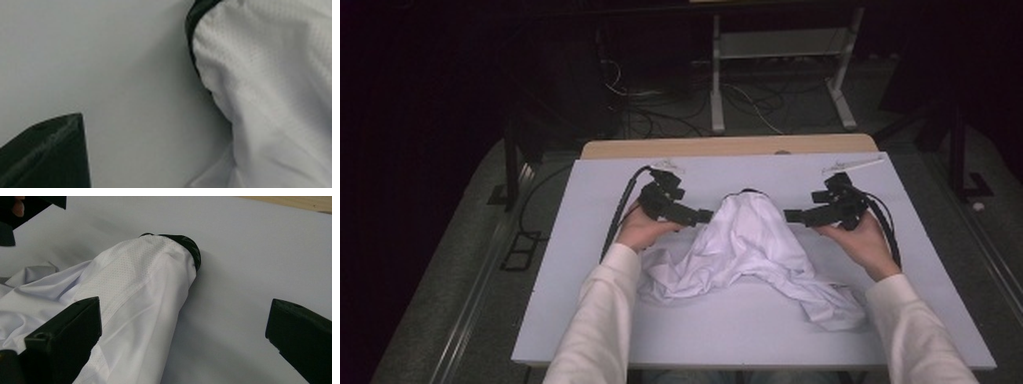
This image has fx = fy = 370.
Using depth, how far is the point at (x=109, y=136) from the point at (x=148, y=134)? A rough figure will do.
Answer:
approx. 20 millimeters
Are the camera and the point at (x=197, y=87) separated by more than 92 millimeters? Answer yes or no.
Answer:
yes
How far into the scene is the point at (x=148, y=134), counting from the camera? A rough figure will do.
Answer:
approx. 199 millimeters
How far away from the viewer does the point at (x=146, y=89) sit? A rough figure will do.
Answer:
approx. 214 millimeters
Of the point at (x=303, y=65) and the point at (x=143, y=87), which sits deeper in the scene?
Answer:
the point at (x=143, y=87)
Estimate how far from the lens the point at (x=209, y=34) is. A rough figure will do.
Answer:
approx. 181 millimeters
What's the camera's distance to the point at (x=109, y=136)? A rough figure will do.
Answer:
approx. 197 millimeters
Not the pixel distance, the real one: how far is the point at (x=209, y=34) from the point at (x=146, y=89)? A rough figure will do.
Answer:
approx. 53 millimeters
